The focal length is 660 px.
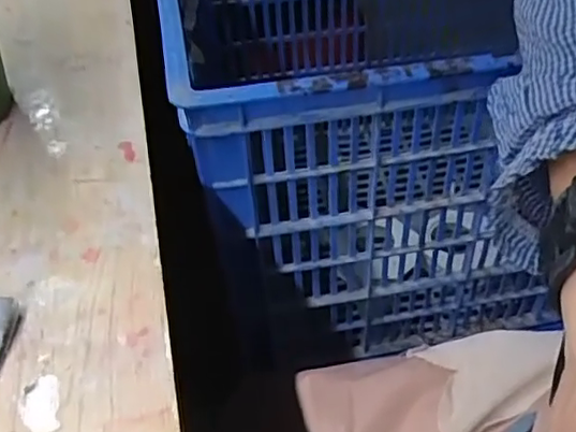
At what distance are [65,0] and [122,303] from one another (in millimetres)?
388

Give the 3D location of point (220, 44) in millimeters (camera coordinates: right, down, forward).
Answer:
(-97, -247, 981)

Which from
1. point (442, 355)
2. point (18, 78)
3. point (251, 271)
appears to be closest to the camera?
point (442, 355)

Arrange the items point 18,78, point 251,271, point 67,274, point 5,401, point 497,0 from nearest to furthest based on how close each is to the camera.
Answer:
point 5,401
point 67,274
point 18,78
point 251,271
point 497,0

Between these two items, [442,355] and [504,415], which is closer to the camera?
[504,415]

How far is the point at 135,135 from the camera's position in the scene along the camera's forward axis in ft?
1.612

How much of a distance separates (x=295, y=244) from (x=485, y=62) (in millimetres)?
244

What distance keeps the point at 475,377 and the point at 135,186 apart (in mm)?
282

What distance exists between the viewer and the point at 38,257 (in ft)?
1.354

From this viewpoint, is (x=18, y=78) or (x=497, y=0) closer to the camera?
(x=18, y=78)

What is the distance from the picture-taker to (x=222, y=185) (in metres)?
0.577

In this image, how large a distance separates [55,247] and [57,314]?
54 millimetres

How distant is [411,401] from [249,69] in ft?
2.226

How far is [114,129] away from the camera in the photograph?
1.639 feet

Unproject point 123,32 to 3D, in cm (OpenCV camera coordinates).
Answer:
(-14.3, -15.9, 59.9)

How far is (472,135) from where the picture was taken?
587mm

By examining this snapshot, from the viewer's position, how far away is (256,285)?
2.256 feet

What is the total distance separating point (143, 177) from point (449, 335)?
1.656 ft

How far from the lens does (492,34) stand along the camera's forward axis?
3.482 ft

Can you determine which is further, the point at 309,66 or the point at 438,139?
the point at 309,66

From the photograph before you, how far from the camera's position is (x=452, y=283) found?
728mm

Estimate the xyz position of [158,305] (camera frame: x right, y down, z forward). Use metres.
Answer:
(-0.075, 0.052, 0.382)

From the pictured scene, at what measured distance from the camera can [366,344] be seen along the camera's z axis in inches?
31.74
